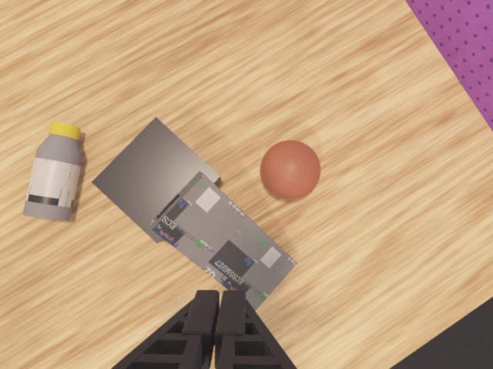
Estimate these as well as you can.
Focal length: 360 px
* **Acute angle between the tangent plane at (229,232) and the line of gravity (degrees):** 63
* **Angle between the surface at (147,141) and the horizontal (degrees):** 0
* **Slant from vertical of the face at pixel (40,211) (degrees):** 82
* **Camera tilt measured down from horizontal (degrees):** 84
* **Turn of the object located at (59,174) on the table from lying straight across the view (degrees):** 81
